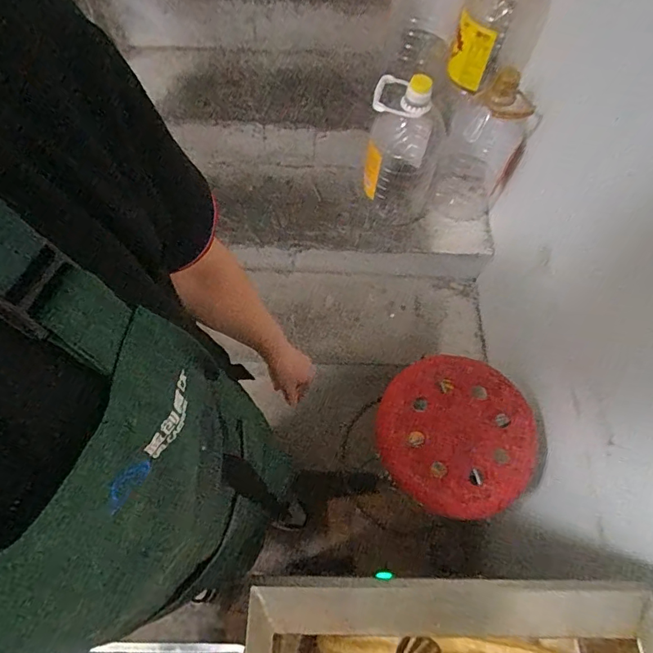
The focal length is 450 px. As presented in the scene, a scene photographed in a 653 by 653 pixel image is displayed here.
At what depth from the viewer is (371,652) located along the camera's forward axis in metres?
0.563

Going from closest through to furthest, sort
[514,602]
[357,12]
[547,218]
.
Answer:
[514,602] → [357,12] → [547,218]

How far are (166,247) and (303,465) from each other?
96.9 cm

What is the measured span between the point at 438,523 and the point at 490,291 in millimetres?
611

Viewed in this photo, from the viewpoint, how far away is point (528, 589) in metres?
0.494

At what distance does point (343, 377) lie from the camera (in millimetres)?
1155

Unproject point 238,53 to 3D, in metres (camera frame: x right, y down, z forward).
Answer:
(-0.220, -0.680, 1.117)

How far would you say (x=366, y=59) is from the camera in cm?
119.5

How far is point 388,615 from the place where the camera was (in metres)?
0.483

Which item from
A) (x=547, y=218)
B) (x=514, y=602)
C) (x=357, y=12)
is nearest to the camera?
(x=514, y=602)

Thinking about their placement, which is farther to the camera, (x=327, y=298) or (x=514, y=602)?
(x=327, y=298)

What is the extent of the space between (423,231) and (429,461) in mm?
603

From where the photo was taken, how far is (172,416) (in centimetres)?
24.0

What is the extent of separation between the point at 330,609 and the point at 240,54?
1193 millimetres

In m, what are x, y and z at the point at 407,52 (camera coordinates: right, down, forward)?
(0.191, -0.648, 1.058)

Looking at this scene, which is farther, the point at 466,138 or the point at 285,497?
the point at 285,497

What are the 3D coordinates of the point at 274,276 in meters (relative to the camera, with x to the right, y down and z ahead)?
(-0.140, -0.137, 1.217)

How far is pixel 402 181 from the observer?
99.4 cm

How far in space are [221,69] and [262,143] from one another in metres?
0.228

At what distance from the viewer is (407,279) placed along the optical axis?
1204mm

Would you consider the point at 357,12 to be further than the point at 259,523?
No

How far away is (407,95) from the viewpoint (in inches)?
33.81

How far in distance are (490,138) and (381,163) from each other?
276mm
